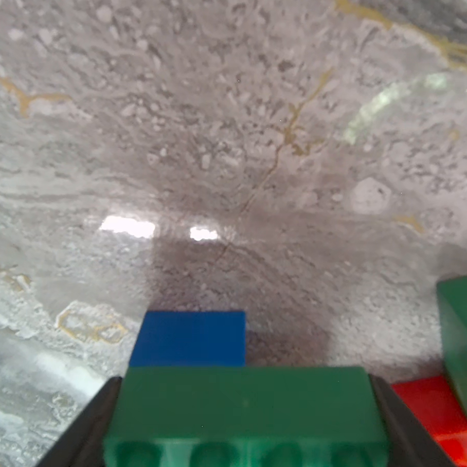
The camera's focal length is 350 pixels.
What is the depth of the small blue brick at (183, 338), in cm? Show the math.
True size ≈ 3.2 cm
Opposite edges: (136, 339), (245, 338)
Size in the image = sqrt((245 - 136)^2 + (339 - 338)^2) = 109 px
Distance = focal length * true size / size in the image = 350 * 3.2 / 109 = 10.3 cm
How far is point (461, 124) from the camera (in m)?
0.09
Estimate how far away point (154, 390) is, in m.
0.09
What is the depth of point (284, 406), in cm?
8.1
